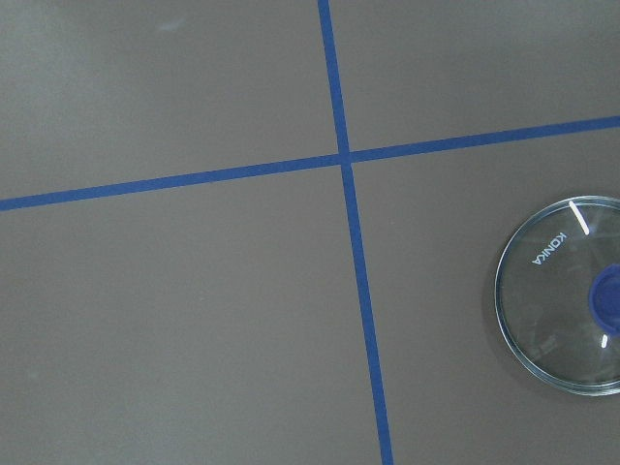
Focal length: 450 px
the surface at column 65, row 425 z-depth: 41.2cm
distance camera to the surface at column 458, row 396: 40.5cm
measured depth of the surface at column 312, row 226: 41.3cm
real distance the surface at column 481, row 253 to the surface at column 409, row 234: 6.8cm
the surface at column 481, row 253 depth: 40.9cm
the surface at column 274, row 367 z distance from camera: 40.9cm
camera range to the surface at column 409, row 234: 41.1cm
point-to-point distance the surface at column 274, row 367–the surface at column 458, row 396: 16.8cm
